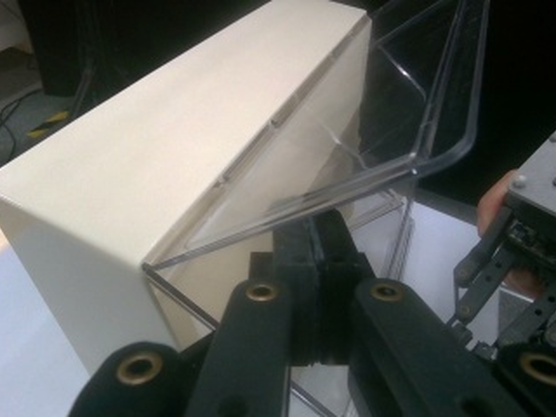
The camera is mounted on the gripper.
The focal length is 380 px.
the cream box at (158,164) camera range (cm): 13.6
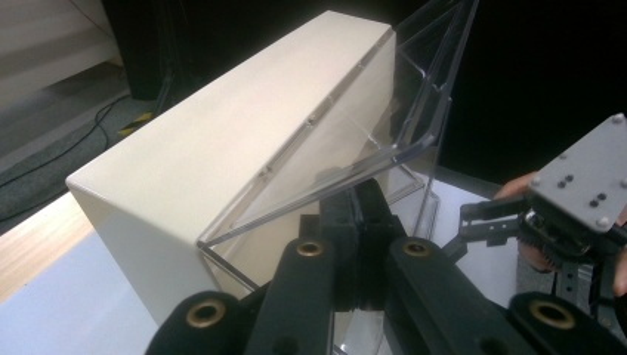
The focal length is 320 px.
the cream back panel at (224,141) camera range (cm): 15.2
